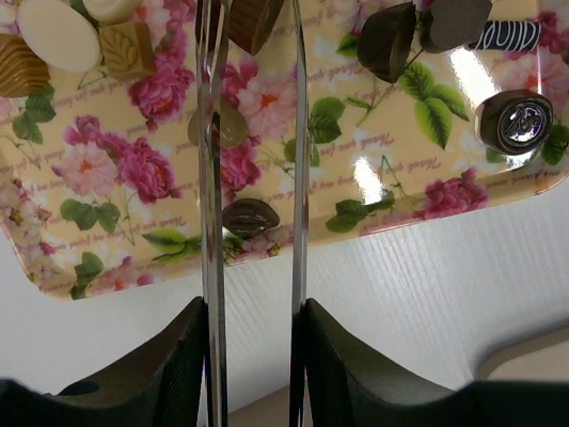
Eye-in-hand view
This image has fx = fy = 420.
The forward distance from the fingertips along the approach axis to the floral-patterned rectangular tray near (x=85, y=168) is 10.4 centimetres.
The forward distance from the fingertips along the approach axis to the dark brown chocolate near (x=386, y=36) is 9.0 centimetres.
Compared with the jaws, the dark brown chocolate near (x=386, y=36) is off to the right.
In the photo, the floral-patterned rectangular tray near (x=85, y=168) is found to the left of the gripper.
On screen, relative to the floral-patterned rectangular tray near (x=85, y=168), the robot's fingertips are lower.
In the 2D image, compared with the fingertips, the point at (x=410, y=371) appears lower.
